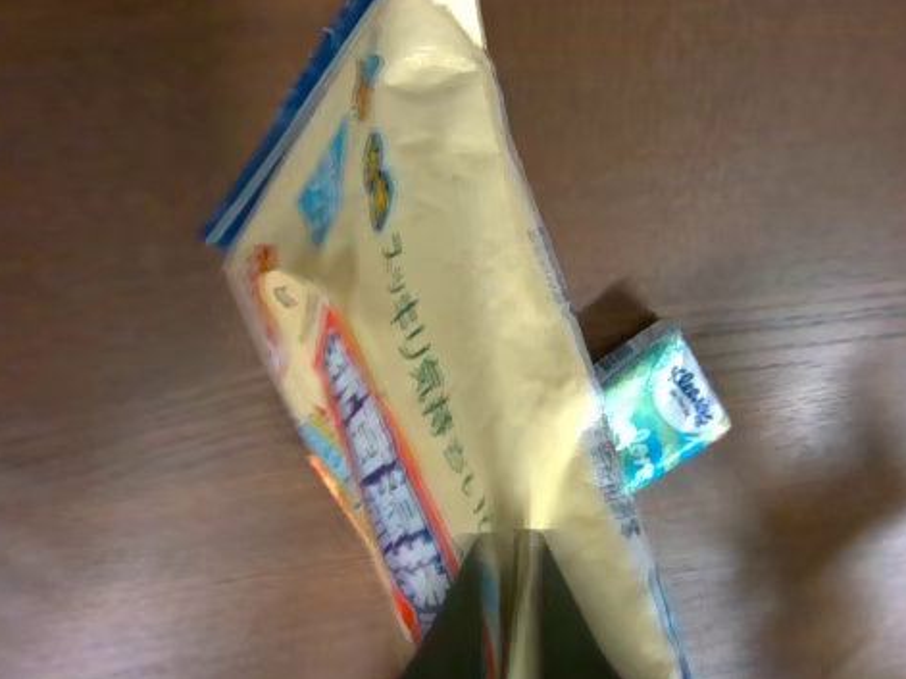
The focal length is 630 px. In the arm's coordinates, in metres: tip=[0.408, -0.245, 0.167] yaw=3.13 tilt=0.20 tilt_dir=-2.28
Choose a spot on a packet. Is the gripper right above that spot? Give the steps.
Packet: pixel (664, 412)
Where the gripper would land: (460, 298)
Gap right in the picture ≈ 0.084 m
Gap up in the picture ≈ -0.045 m
Picture right, in the arm's axes = (cos(yaw), sin(yaw)) = (cos(3.13), sin(3.13)) = (-1.000, 0.012)
Picture up, in the arm's axes = (-sin(yaw), cos(yaw)) = (-0.012, -1.000)
Move = gap right × picture right + gap up × picture up = 0.084 × (-1.000, 0.012) + (-0.045) × (-0.012, -1.000) = (-0.083, 0.046) m
New position = tip + move = (0.408, -0.245) + (-0.083, 0.046) = (0.325, -0.199) m
Distance to move = √((-0.083)² + 0.046²) = 0.095 m
Lined up (within 0.02 m)? 0.095 ≥ 0.02, so no
